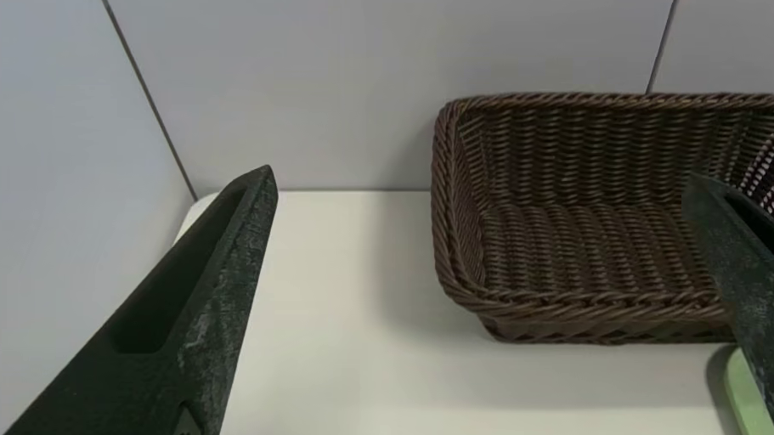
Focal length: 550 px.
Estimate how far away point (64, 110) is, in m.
0.34
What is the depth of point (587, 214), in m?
0.47
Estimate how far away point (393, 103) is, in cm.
45.0
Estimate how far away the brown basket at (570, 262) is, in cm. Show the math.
True size ≈ 18.7 cm
Edges: (684, 95), (688, 341)
Size in pixels = √((688 - 684)² + (341 - 95)²) = 246 px
Depth = focal length · true size / size in pixels = 550 · 18.7 / 246 = 41.8 cm
